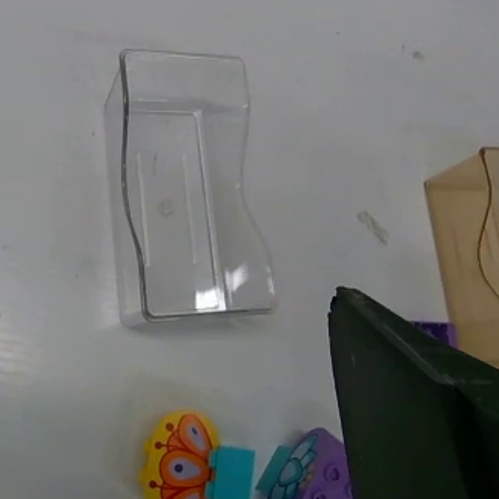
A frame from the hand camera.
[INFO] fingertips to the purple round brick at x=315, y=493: 9.2 inches
